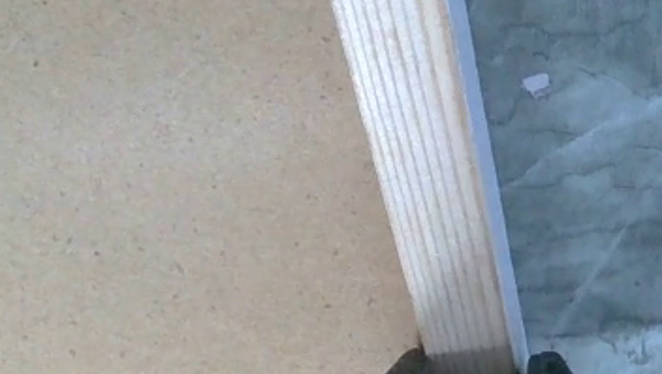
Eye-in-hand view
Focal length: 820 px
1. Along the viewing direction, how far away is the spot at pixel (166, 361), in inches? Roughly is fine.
Estimated at 7 inches.
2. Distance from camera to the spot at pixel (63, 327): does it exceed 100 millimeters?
yes
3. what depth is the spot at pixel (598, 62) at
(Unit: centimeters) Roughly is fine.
About 13 centimeters from the camera.
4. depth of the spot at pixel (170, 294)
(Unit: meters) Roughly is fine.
Somewhere near 0.16 meters.
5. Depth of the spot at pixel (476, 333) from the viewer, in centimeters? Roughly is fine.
The camera is 14 centimeters from the spot at pixel (476, 333).
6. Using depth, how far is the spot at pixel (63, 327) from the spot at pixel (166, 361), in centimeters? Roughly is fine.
Estimated: 2 centimeters.
